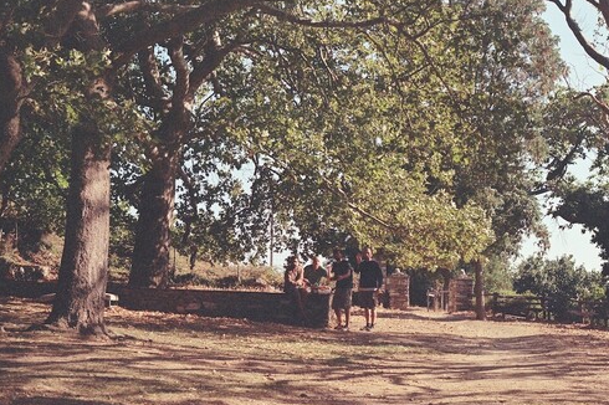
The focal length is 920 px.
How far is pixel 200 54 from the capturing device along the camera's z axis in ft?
74.5

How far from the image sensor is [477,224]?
2158cm

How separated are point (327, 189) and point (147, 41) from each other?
7063mm

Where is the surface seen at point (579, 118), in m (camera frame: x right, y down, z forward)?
(6.30, -1.92, 20.85)

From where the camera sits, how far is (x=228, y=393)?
10.5 m

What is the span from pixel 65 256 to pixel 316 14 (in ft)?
24.1

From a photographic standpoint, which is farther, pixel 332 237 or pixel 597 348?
pixel 332 237

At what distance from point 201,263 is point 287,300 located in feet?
53.5

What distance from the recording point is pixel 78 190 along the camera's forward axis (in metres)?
13.9

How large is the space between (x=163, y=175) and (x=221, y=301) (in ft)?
12.0

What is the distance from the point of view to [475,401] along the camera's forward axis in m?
10.9

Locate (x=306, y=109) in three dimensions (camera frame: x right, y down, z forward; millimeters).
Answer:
(38, -1830, 18153)

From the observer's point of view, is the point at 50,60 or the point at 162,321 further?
the point at 162,321

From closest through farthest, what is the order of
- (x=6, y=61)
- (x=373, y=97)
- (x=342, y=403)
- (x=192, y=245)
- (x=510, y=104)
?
(x=6, y=61)
(x=342, y=403)
(x=510, y=104)
(x=373, y=97)
(x=192, y=245)

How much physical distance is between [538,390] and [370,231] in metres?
9.49

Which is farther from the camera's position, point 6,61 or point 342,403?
point 342,403

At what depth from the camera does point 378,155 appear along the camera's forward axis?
748 inches

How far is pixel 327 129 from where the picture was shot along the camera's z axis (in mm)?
18197

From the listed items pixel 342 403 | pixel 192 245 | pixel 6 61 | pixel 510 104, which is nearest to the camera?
pixel 6 61

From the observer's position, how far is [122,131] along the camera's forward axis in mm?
10764

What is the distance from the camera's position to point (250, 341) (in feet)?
53.6

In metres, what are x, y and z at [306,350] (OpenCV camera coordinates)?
(0.03, 2.54, 15.60)

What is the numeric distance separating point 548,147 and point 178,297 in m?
23.4
